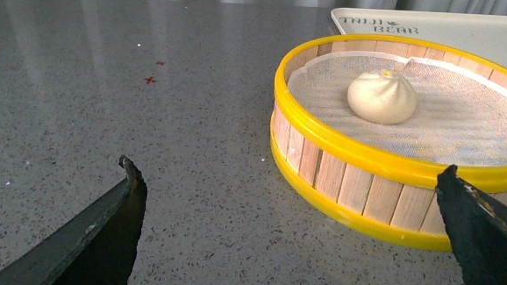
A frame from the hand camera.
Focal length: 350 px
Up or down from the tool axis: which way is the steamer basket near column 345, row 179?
Down.
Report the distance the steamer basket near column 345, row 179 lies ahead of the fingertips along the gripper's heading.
94 mm forward.
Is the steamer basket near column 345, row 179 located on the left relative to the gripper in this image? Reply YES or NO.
NO.
